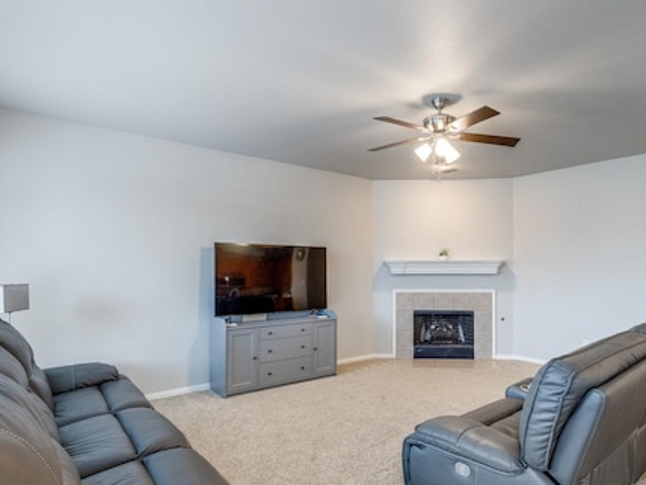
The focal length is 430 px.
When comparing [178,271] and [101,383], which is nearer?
[101,383]

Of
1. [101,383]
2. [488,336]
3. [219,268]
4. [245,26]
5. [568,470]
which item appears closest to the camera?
[568,470]

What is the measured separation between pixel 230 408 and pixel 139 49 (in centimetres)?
302

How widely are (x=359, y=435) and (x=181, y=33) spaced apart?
2972 mm

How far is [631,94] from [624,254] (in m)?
2.41

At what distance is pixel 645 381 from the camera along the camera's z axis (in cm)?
181

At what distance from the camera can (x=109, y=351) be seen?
4363 millimetres

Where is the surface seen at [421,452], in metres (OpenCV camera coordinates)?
(0.50, 1.05, 2.08)

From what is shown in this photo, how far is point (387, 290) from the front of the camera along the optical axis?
615 cm

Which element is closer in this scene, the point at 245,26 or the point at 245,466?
the point at 245,26

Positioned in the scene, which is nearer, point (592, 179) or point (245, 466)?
point (245, 466)

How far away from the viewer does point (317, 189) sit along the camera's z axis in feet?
18.9

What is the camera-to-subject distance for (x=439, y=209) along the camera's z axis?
6.11m

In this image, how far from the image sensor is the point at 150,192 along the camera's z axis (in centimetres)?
464

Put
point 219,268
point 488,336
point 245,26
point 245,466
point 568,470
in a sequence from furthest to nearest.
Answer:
point 488,336 → point 219,268 → point 245,466 → point 245,26 → point 568,470

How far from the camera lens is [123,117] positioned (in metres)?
4.09

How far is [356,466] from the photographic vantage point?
285cm

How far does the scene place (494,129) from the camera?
3.89 m

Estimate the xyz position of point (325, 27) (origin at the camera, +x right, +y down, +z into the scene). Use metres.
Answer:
(0.03, -1.16, 2.43)

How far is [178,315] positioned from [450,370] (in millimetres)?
3207

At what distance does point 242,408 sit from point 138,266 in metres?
1.72

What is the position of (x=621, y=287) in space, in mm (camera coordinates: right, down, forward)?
(3502, 532, 4636)

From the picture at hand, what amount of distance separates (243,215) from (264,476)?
3023mm
